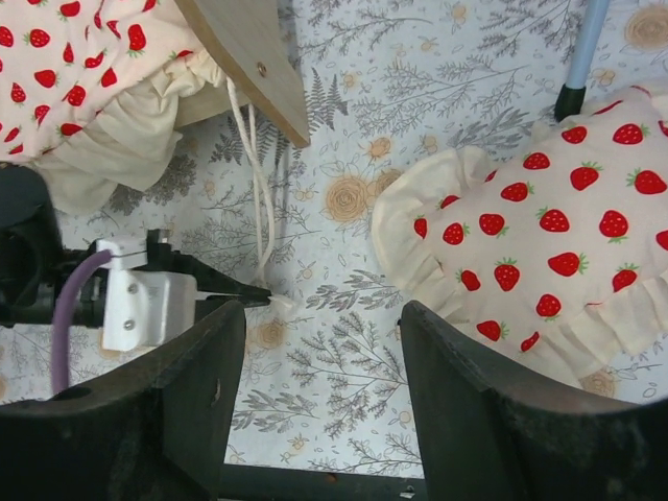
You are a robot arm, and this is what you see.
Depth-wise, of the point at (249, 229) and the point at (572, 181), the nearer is the point at (572, 181).
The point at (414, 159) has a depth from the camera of 16 in.
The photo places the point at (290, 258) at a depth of 17 in.
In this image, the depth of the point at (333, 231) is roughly 16 in.
